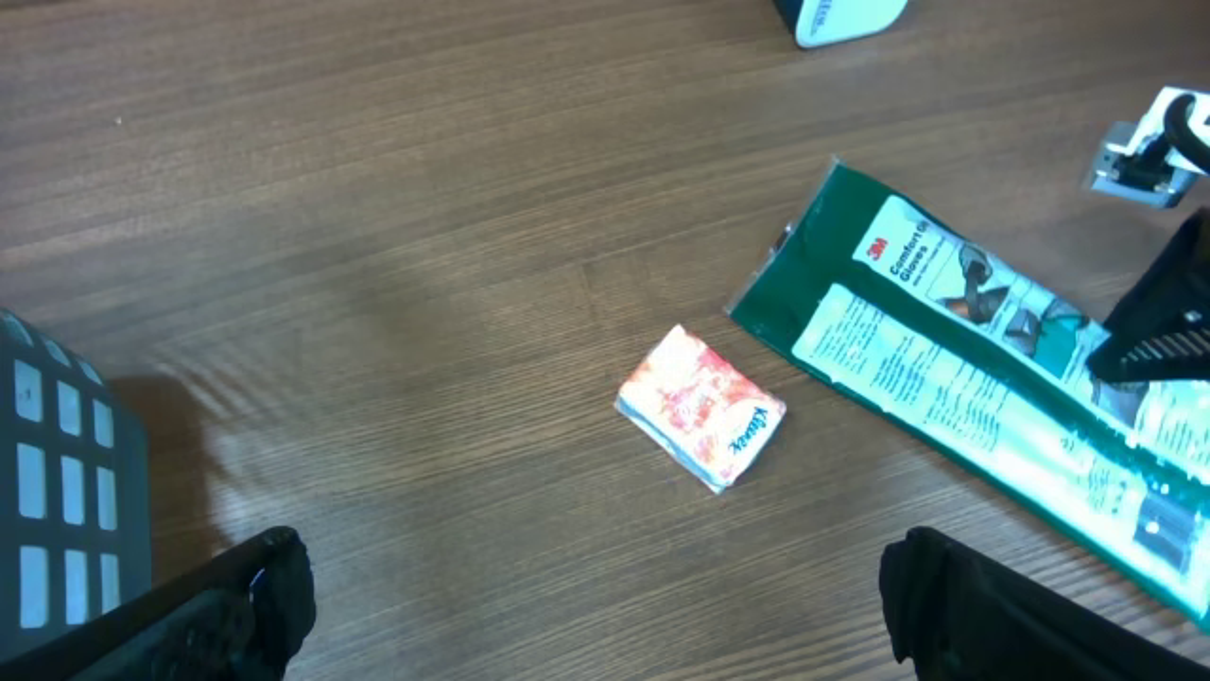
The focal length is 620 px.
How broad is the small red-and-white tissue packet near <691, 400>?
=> 7.3 centimeters
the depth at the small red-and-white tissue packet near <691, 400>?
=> 31.4 centimeters
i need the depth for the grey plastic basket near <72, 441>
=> 25.3 centimeters
